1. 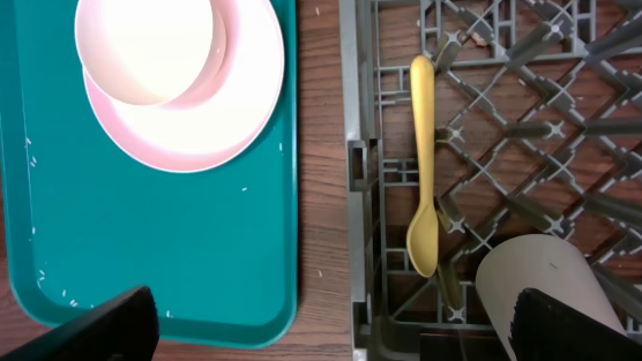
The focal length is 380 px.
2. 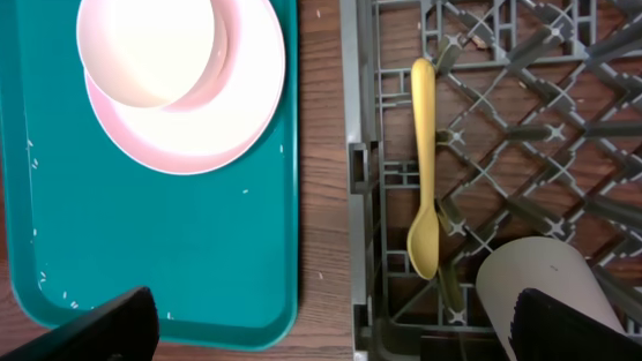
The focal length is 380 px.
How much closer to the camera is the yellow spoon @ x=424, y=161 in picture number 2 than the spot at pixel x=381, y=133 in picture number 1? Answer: 0.040 metres
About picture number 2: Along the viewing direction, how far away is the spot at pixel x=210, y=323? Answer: 0.360 metres
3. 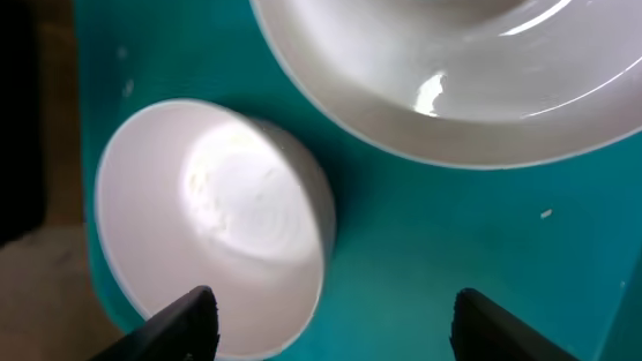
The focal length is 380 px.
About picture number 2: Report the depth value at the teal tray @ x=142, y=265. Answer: 0.370 metres
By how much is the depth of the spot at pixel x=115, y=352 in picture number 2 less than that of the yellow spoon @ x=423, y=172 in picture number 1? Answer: 0.177 metres
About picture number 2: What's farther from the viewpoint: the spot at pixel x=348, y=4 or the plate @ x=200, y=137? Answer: the plate @ x=200, y=137
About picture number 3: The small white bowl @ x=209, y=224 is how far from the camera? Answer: 0.224 metres
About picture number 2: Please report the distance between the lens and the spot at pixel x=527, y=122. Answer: 0.272 metres
